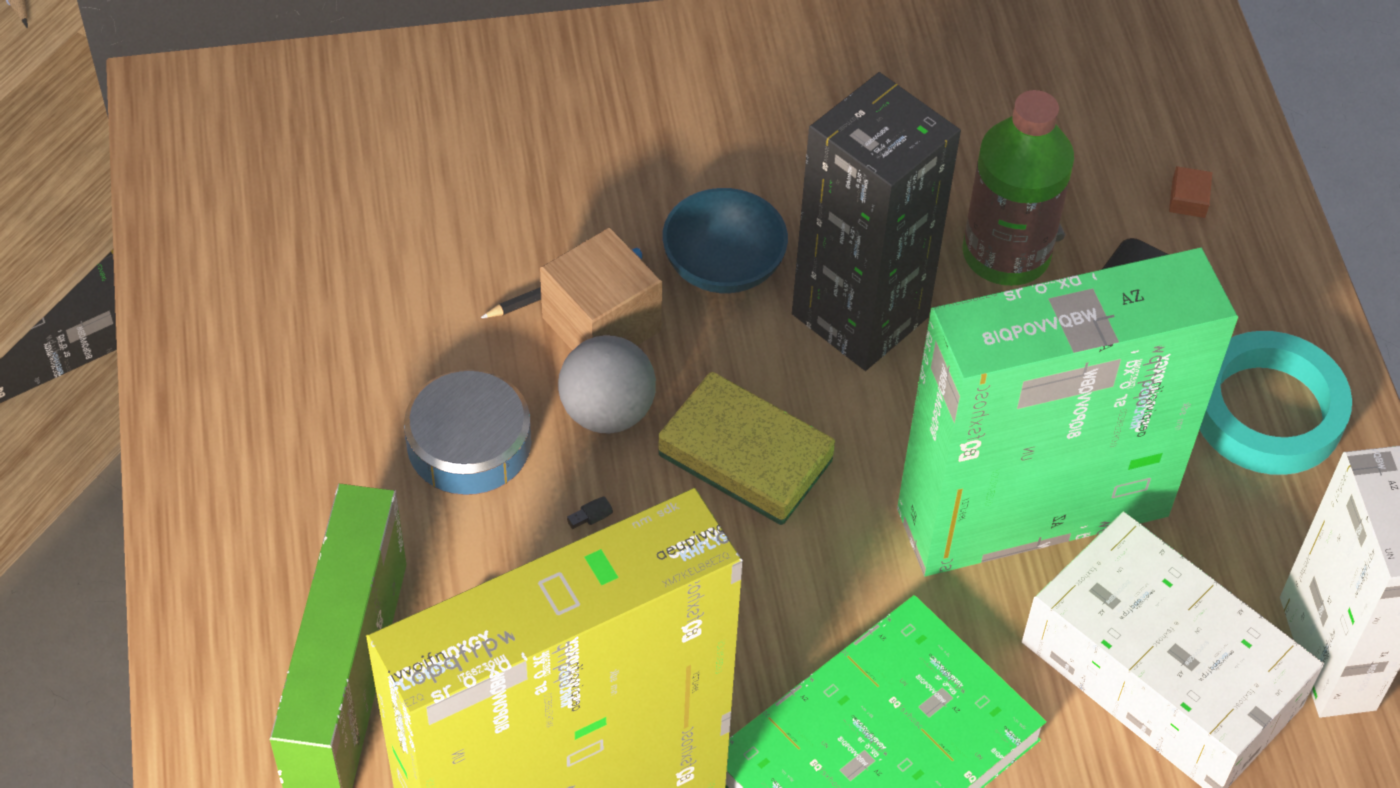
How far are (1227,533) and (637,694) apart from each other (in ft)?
1.68

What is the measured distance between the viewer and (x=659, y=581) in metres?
1.24

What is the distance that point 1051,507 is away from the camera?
1576 mm

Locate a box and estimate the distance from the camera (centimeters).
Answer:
[872, 219], 157.1 centimeters

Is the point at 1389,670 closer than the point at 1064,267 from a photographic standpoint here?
Yes

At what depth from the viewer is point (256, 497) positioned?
162.6 cm

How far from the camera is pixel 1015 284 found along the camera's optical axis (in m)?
1.75

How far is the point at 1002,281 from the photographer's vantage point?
174.3 centimetres

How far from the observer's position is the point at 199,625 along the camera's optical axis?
5.147ft

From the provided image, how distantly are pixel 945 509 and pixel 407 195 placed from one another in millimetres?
497

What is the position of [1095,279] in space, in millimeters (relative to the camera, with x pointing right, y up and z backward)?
(240, 70, -1462)

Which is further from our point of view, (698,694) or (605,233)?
(605,233)

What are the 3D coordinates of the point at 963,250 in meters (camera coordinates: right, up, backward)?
(0.193, 0.105, -1.760)

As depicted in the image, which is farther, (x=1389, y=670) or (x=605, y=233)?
(x=605, y=233)

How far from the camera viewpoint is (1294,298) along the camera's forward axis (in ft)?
5.73

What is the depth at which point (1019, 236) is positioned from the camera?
1699 millimetres

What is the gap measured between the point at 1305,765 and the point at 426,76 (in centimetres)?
82.8

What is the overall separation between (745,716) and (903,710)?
102 mm
